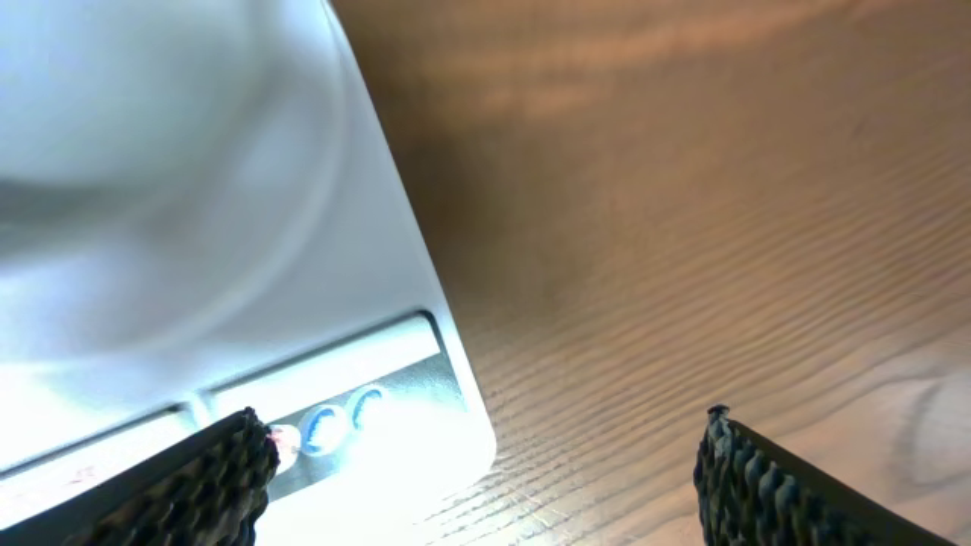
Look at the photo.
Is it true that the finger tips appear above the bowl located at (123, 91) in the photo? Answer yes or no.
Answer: No
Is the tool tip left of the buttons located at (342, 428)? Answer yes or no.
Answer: No
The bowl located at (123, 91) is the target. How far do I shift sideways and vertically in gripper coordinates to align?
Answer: Left by 8.9 cm, up by 6.0 cm
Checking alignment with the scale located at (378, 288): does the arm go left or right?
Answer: Left
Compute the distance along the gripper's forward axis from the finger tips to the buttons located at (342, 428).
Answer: About 4.2 cm
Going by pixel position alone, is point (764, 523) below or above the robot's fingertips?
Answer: Below
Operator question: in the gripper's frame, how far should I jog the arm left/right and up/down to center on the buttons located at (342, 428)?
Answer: Left by 4.4 cm, down by 3.5 cm
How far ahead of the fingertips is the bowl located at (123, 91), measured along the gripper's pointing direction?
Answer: About 5.6 cm
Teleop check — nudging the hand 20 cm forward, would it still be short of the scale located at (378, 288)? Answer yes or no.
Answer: No
